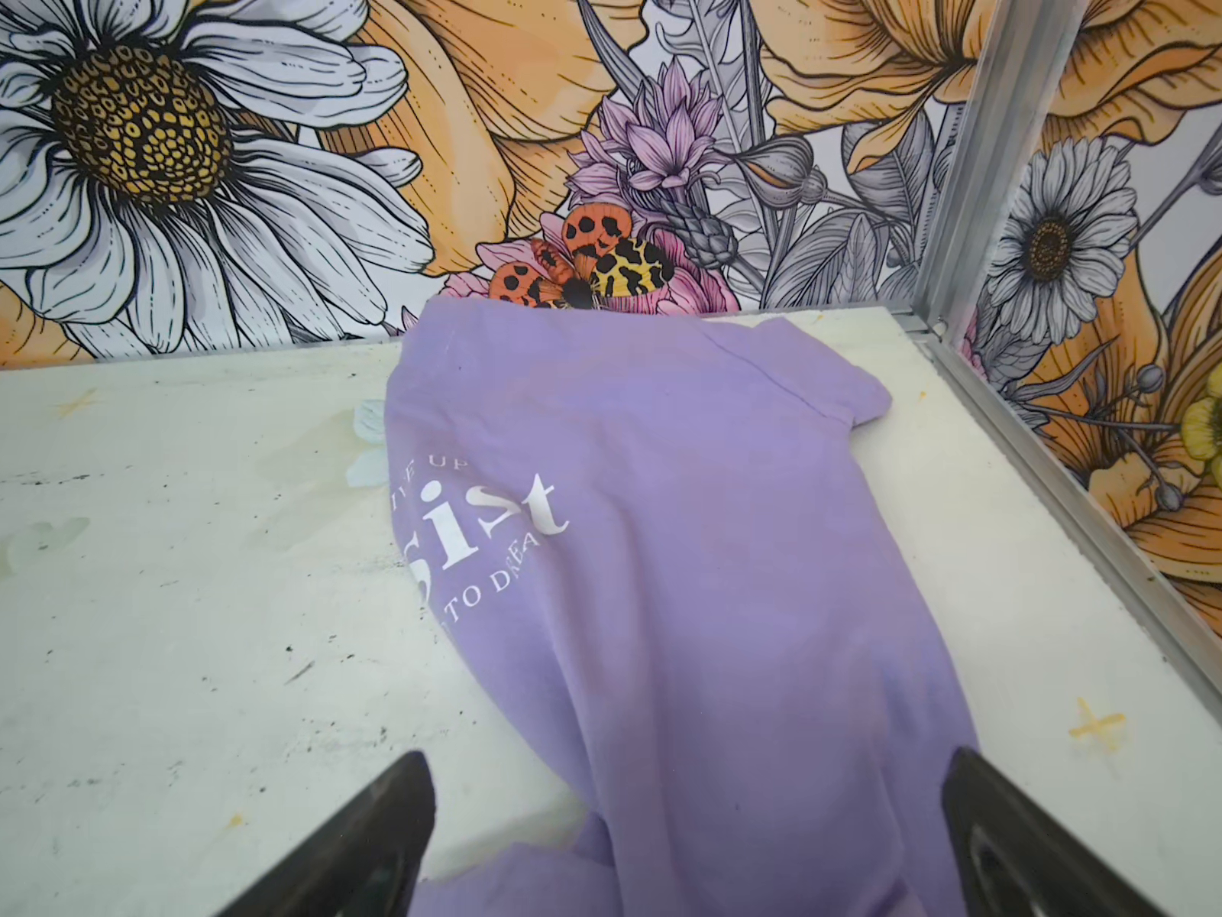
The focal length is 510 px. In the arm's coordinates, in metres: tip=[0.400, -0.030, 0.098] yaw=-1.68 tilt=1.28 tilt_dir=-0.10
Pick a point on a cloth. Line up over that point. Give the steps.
Cloth: pixel (683, 556)
Where the gripper would land: (687, 877)
Offset right in the image: about -0.001 m
Offset up in the image: about 0.110 m
Image right, in the arm's axes = (cos(yaw), sin(yaw)) = (cos(-1.68), sin(-1.68)) = (-0.109, -0.994)
Image up, in the arm's axes = (-sin(yaw), cos(yaw)) = (0.994, -0.109)
Move = offset right * image right + offset up * image up = -0.001 * (-0.109, -0.994) + 0.110 * (0.994, -0.109) = (0.109, -0.011) m
Goal = tip + move = (0.400, -0.030) + (0.109, -0.011) = (0.509, -0.041) m
Distance to move = sqrt(0.109^2 + (-0.011)^2) = 0.110 m
Lined up to begin with (within 0.02 m)? 0.110 >= 0.02, so no
